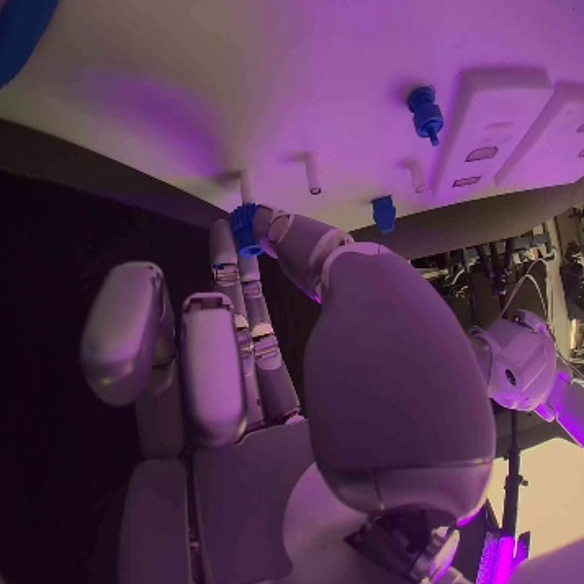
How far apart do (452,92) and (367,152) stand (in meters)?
0.059

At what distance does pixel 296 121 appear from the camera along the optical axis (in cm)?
9.5

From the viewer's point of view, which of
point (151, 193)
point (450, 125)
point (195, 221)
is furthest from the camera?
point (195, 221)

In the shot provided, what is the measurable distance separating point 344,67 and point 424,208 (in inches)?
7.58

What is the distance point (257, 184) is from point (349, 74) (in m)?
0.085

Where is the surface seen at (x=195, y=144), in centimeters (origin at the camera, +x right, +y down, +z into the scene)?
(-4.9, -5.9, 9.7)

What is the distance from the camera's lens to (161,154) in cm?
9.6

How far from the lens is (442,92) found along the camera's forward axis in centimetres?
7.4

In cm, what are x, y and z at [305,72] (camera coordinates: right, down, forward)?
(0.4, -6.9, 7.0)

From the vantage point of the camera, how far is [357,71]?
0.229 feet

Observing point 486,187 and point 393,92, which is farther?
point 486,187

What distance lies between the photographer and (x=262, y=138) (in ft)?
0.337

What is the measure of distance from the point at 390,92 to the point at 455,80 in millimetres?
33

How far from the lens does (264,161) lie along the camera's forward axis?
12.1 centimetres

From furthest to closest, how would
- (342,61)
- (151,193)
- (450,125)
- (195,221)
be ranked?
(195,221) > (151,193) > (450,125) > (342,61)

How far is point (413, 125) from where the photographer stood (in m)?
0.098

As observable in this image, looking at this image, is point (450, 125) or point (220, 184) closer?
point (450, 125)

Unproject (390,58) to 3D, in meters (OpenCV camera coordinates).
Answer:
(0.037, -0.074, 0.062)

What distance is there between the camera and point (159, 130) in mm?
82

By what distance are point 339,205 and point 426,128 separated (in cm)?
11.0

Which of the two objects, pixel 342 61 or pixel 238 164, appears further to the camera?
pixel 238 164

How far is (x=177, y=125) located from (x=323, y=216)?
0.488 feet

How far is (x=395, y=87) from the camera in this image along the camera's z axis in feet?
0.249
